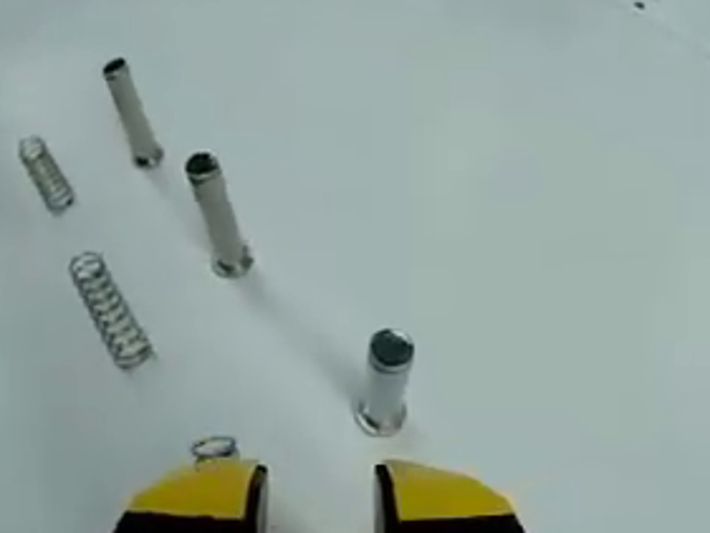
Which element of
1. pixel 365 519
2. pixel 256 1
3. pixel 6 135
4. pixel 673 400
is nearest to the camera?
pixel 365 519

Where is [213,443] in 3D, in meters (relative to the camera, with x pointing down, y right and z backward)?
(0.062, -0.048, -0.175)

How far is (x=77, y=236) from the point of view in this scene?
226 mm

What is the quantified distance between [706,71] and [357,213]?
0.988ft

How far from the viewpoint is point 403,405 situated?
0.177 meters

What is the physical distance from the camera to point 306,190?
0.241 m

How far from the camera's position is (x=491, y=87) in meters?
0.289

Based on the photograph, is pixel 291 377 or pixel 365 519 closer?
pixel 365 519

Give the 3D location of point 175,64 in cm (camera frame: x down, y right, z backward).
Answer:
(-12.6, -11.0, -30.2)

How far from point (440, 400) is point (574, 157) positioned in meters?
0.150

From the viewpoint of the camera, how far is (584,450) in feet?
0.567

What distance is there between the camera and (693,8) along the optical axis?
38.1 cm

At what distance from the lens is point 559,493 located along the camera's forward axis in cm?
16.5

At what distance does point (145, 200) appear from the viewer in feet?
0.780

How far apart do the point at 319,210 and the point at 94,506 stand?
0.153m

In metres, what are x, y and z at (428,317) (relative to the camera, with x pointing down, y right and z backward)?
(0.019, 0.028, -0.205)

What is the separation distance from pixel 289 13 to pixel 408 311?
0.238 meters

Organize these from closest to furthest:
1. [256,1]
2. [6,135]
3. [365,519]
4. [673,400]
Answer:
[365,519], [673,400], [6,135], [256,1]

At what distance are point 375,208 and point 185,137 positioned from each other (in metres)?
0.109

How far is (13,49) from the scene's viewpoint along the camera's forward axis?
1.075ft

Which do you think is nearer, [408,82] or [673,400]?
[673,400]

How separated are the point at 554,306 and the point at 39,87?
1.088ft
